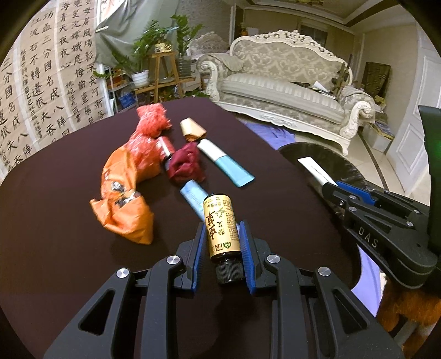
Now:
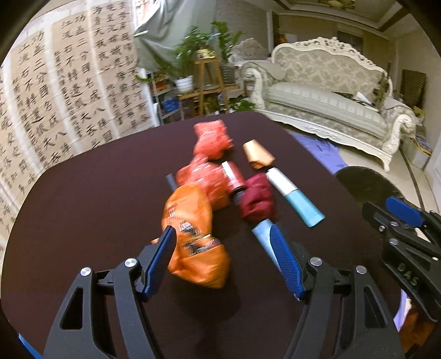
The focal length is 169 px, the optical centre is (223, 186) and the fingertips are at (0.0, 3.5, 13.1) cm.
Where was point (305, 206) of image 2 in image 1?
[234, 169]
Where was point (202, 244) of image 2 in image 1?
[126, 197]
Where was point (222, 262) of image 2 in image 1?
[142, 213]
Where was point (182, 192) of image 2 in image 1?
[115, 157]
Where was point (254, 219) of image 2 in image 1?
[180, 181]
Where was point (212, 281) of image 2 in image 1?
[137, 233]
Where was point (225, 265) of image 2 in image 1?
[146, 217]
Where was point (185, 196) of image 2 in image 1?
[117, 161]
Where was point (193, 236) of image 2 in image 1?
[121, 192]
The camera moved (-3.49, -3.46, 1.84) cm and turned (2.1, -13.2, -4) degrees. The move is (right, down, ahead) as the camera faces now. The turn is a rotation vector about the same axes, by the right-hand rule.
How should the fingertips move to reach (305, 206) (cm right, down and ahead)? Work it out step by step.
In image 1: (234, 169)
Lens distortion: too large to triangulate
Estimated depth: about 18.0 cm
Right of the camera: about 9.6 cm
Down from the camera: about 2.3 cm
Offset = (right, down, depth) - fingertips = (9.6, 2.3, 18.0) - (0.0, 3.5, 13.1) = (9.6, -1.2, 4.9) cm
Is that point where the fingertips would close? no
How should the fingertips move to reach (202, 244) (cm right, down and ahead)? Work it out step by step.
In image 1: (126, 197)
Lens distortion: large, but it has little effect on this depth
Corrected for the turn = (126, 197) rotated by (-2.1, 13.2, 4) degrees = (172, 197)
Shift in y = 197 - 244 = -47 px
Pixels from centre = 197 - 186 = 11 px
Depth = (focal length * move down - pixels from centre * move ahead) / shift = (169 * (-3.46) - 11 * 1.84) / (-47) = (-584.74 - 20.24) / (-47) = -604.98 / (-47) = 12.9 cm
Right of the camera: about -1.6 cm
Down from the camera: about 4.7 cm
Offset = (right, down, depth) - fingertips = (-1.6, 4.7, 12.9) - (0.0, 3.5, 13.1) = (-1.6, 1.2, -0.2) cm
Is that point where the fingertips would close? maybe
